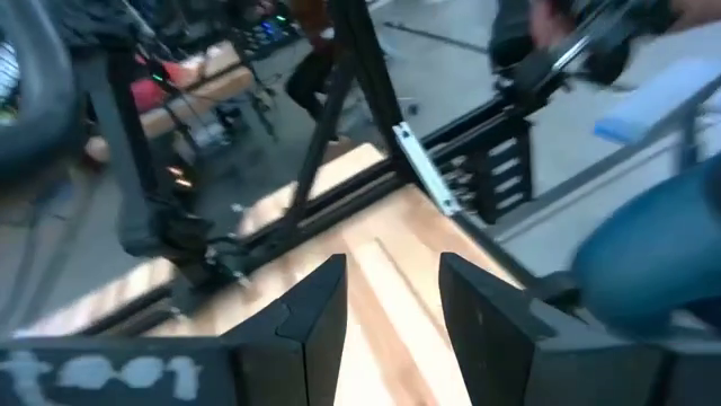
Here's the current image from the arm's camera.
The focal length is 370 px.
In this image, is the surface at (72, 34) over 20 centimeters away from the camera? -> Yes.
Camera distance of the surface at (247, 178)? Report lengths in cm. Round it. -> 235 centimeters.
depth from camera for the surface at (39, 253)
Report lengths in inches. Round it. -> 115 inches.
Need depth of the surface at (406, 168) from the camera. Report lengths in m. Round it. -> 0.58 meters.
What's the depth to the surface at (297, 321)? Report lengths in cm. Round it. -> 7 centimeters.
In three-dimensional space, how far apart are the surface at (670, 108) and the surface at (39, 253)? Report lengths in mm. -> 3929 millimeters.
